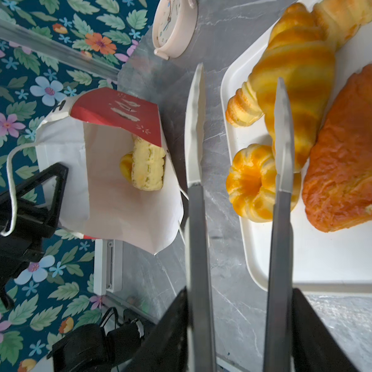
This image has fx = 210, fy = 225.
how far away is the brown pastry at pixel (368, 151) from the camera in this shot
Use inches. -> The camera is 5.0 in from the brown pastry at pixel (368, 151).
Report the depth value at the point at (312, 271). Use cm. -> Around 20.1 cm.
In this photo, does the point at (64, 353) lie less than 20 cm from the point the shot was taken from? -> nope
